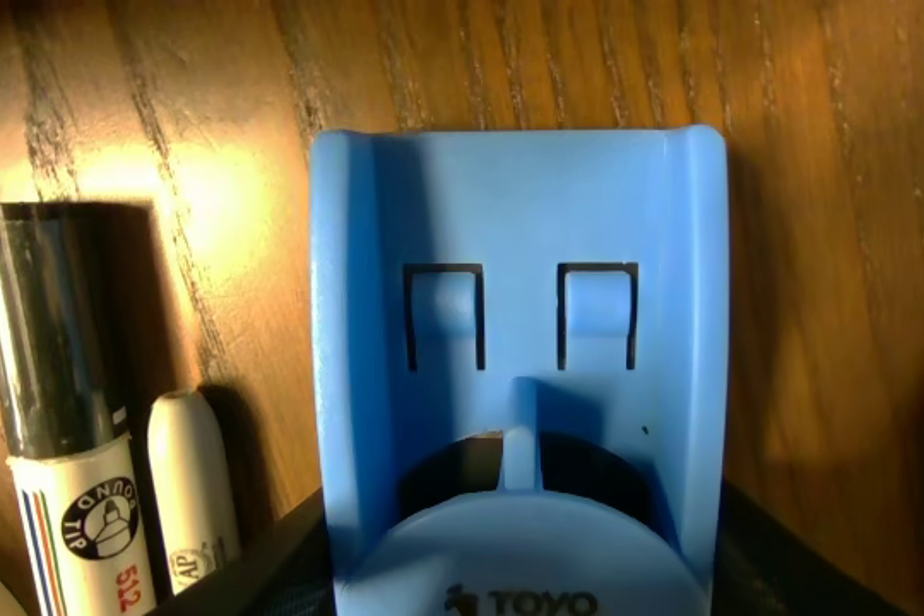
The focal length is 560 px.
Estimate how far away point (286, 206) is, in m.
0.09
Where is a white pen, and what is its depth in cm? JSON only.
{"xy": [192, 488], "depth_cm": 9.0}
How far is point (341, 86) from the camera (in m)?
0.08
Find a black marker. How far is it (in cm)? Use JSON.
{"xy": [59, 394], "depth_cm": 8.3}
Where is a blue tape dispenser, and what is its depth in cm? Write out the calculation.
Location: (522, 204)
Edges: (315, 371), (728, 371)
Size in the image = 728 − 315 = 413 px
Actual size ≈ 4.9 cm
Distance = focal length × actual size ÷ size in the image = 560 × 4.9 ÷ 413 = 6.6 cm
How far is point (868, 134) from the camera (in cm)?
8.3
